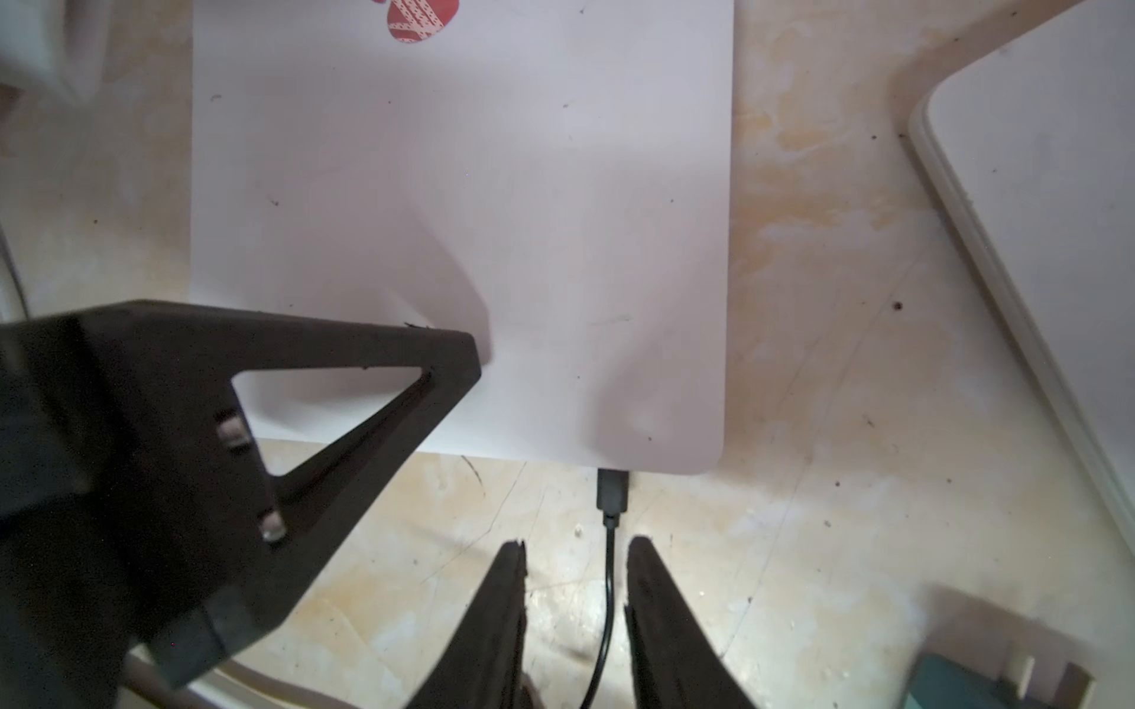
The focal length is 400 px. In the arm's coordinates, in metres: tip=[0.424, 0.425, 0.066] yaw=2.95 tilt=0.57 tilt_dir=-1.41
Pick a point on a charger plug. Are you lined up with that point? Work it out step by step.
Charger plug: at (613, 491)
Going straight down, the gripper lands at: (599, 516)
Error right in the image ≈ 0.006 m
Error up in the image ≈ 0.008 m
Image right, in the arm's axes = (cos(yaw), sin(yaw)) = (cos(2.95), sin(2.95)) = (-0.982, 0.190)
Image up, in the arm's axes = (-sin(yaw), cos(yaw)) = (-0.190, -0.982)
Move = error right · image right + error up · image up = 0.006 · (-0.982, 0.190) + 0.008 · (-0.190, -0.982) = (-0.007, -0.007) m
Target = tip + move = (0.424, 0.425) + (-0.007, -0.007) = (0.417, 0.418) m
Length of the move = √((-0.007)² + (-0.007)²) = 0.010 m
Lined up (within 0.02 m)? 0.010 < 0.02, so yes
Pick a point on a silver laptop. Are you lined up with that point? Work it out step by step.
Silver laptop: at (460, 234)
Going straight down, the gripper lands at: (599, 516)
Error right in the image ≈ -0.047 m
Error up in the image ≈ 0.091 m
Image right, in the arm's axes = (cos(yaw), sin(yaw)) = (cos(2.95), sin(2.95)) = (-0.982, 0.190)
Image up, in the arm's axes = (-sin(yaw), cos(yaw)) = (-0.190, -0.982)
Move = error right · image right + error up · image up = -0.047 · (-0.982, 0.190) + 0.091 · (-0.190, -0.982) = (0.029, -0.098) m
Target = tip + move = (0.424, 0.425) + (0.029, -0.098) = (0.453, 0.327) m
Length of the move = √(0.029² + (-0.098)²) = 0.102 m
Lined up (within 0.02 m)? 0.102 ≥ 0.02, so no
